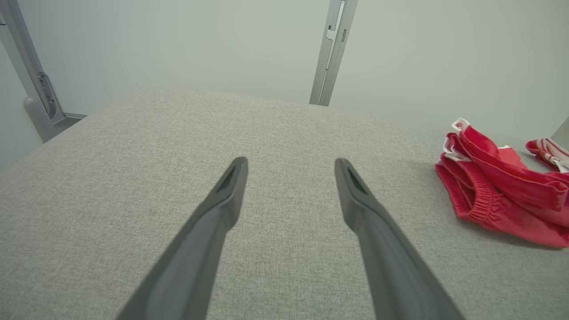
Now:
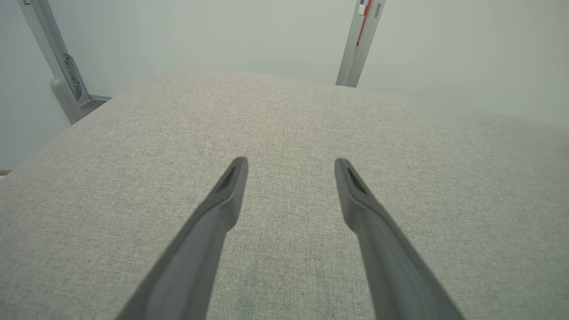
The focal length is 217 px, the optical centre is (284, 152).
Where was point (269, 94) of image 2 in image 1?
[237, 113]
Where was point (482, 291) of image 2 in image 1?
hidden
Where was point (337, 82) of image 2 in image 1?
[310, 103]
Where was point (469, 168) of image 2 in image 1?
[415, 177]
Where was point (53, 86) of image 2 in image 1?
[26, 104]
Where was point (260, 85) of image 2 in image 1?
[231, 104]
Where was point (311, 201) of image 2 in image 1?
[266, 210]
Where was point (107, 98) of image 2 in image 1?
[82, 116]
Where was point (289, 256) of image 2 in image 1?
[241, 261]
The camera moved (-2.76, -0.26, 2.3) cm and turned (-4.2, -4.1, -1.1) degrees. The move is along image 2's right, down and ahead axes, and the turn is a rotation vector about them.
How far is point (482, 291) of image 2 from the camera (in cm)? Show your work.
In image 1: hidden, so can't triangulate
Estimated depth ≈ 15.7 cm
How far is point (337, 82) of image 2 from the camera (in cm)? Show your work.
In image 1: (310, 103)
Lens distortion: small
Corrected for the turn = (310, 103) rotated by (4.2, 4.1, 1.1) degrees = (328, 86)
Parallax in x = 328 - 337 = -9 px, too small to triangulate
Estimated depth ≈ 73.8 cm
